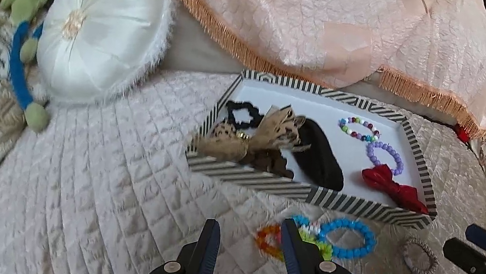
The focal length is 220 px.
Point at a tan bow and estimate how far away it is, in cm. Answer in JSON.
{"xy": [277, 131], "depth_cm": 22.9}
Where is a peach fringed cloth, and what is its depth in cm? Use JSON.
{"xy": [331, 8], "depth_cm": 33.2}
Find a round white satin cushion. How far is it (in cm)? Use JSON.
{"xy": [108, 20], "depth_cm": 27.6}
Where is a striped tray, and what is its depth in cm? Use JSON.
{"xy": [228, 171], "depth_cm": 24.4}
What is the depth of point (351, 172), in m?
0.282
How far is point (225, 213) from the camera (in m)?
0.236
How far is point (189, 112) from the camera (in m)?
0.352
